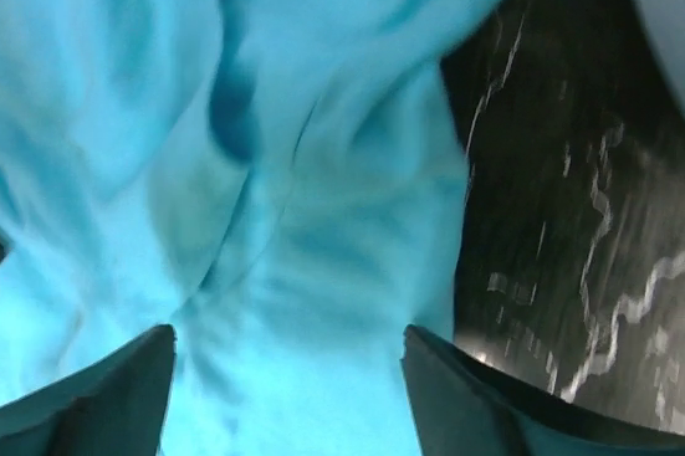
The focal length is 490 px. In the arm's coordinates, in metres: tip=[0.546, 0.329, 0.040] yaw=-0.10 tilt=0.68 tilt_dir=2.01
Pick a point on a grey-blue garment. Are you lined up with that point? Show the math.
Grey-blue garment: at (210, 152)
Going straight down, the gripper lands at: (302, 319)
Error right in the picture ≈ -0.024 m
Error up in the picture ≈ 0.054 m
Picture right, in the arm's axes = (cos(yaw), sin(yaw)) = (cos(-0.10), sin(-0.10)) = (0.995, -0.100)
Picture up, in the arm's axes = (-sin(yaw), cos(yaw)) = (0.100, 0.995)
Move = error right × picture right + error up × picture up = -0.024 × (0.995, -0.100) + 0.054 × (0.100, 0.995) = (-0.018, 0.056) m
New position = tip + move = (0.546, 0.329) + (-0.018, 0.056) = (0.528, 0.385) m
Length of the move = √((-0.018)² + 0.056²) = 0.059 m
Lined up (within 0.02 m)? 0.059 ≥ 0.02, so no
